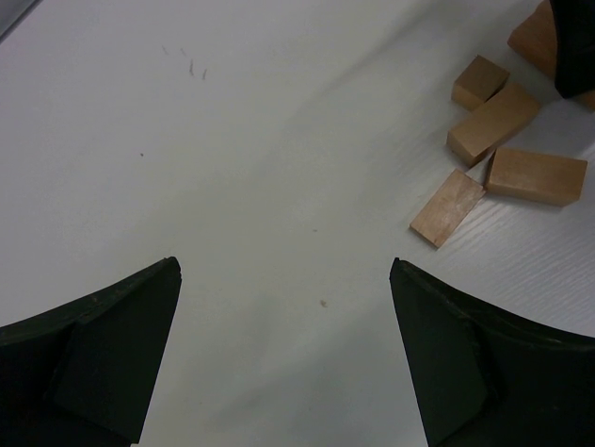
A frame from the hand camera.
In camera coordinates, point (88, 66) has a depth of 39cm.
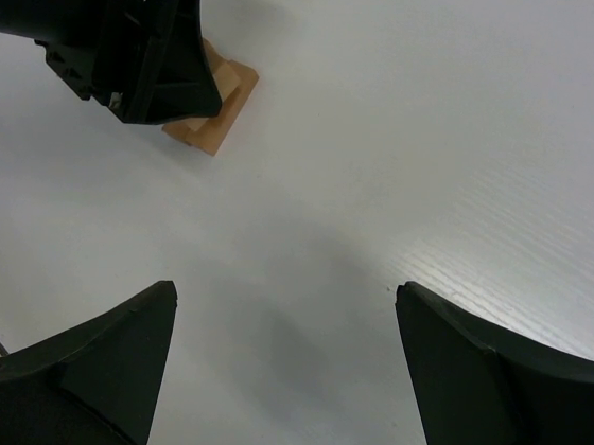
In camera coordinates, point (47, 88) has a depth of 40cm.
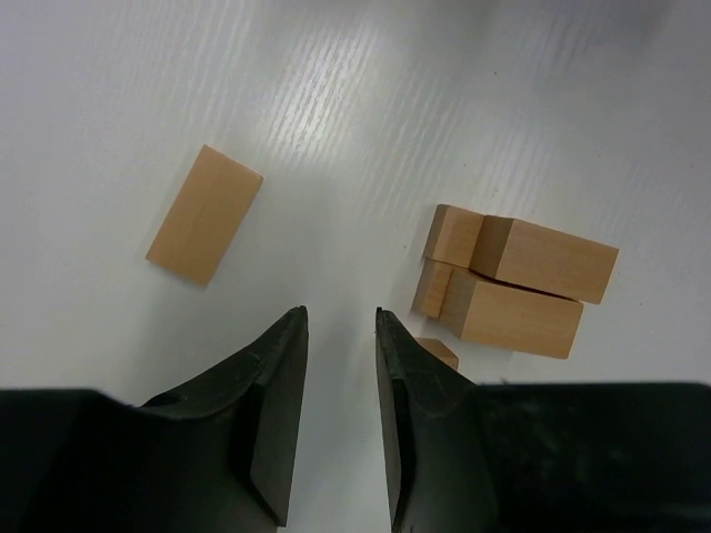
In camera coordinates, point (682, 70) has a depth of 21cm.
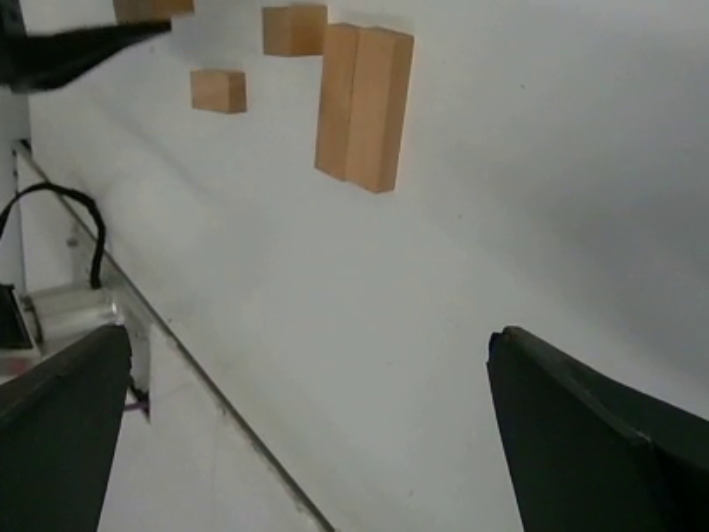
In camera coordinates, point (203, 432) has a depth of 57cm.
